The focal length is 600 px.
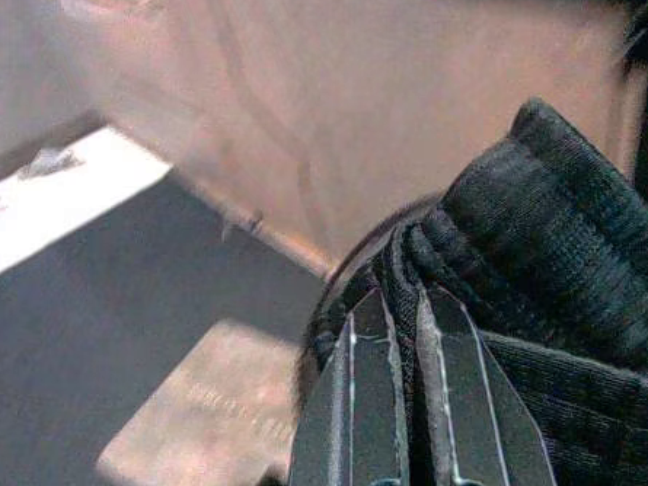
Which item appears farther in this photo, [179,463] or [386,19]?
[179,463]

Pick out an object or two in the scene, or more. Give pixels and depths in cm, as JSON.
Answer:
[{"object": "dark garment", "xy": [597, 320], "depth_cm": 12.3}]

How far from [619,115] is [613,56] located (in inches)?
2.18

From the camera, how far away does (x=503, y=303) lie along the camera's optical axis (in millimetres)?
114

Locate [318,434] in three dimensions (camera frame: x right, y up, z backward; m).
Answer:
(-0.001, -0.024, -0.075)

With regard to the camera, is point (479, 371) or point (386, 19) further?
point (386, 19)

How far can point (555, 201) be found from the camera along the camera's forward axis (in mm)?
120

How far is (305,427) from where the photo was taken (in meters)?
0.080

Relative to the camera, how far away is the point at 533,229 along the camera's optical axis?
0.393 feet

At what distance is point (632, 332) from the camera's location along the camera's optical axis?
123 millimetres

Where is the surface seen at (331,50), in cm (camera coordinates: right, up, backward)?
(1.0, 27.2, -83.2)

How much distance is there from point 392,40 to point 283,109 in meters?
0.319

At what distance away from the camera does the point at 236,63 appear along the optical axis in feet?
3.410

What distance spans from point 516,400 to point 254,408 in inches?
39.02

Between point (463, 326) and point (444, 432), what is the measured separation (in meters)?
0.021

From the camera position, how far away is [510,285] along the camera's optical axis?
114mm

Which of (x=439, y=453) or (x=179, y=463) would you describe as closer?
(x=439, y=453)

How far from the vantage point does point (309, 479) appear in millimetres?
70
